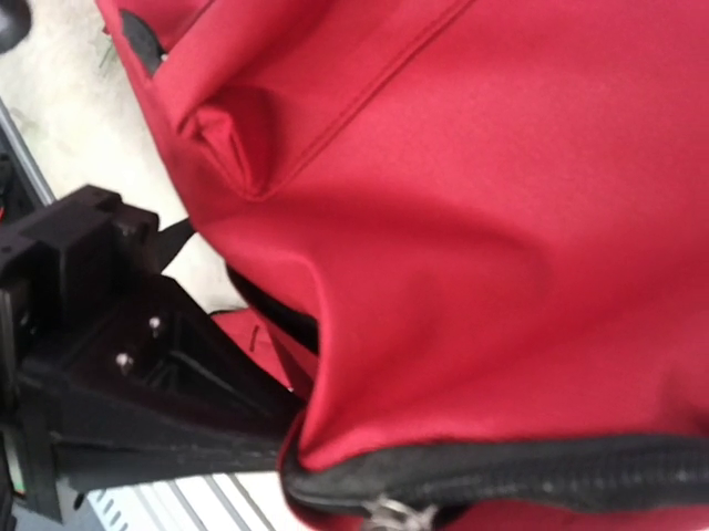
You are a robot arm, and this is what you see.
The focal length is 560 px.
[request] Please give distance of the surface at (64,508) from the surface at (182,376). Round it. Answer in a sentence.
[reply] The distance separating the surface at (64,508) and the surface at (182,376) is roughly 0.06 meters.
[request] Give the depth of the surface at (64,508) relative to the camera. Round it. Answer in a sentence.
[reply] The depth of the surface at (64,508) is 0.16 meters.
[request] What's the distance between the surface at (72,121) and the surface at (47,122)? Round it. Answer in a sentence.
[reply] The estimated distance from the surface at (47,122) to the surface at (72,121) is 0.05 meters.
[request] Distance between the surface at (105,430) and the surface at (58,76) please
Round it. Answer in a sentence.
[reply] The surface at (58,76) lies at a distance from the surface at (105,430) of about 0.47 meters.
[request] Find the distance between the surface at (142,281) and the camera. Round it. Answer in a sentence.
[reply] The scene depth at the surface at (142,281) is 0.17 meters.
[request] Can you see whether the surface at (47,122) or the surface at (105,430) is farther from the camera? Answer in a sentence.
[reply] Measured from the camera, the farther of the surface at (47,122) and the surface at (105,430) is the surface at (47,122).
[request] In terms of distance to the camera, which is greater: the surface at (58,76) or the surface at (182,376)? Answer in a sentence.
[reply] Given the surface at (58,76) and the surface at (182,376), the farther one from the lens is the surface at (58,76).
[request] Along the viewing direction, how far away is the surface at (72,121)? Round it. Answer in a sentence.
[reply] From the lens, the surface at (72,121) is about 0.47 meters away.
